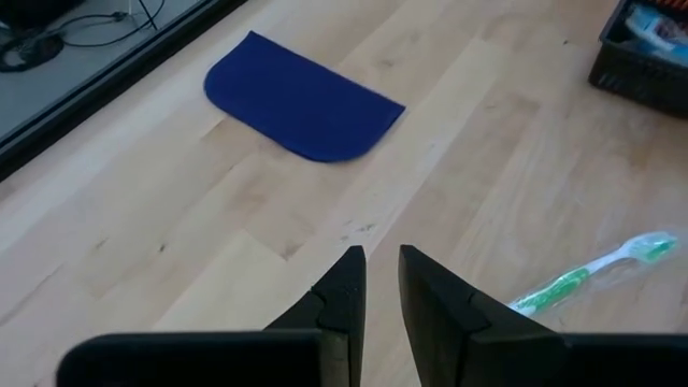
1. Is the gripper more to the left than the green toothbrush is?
Yes.
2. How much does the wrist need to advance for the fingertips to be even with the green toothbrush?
~0.125 m.
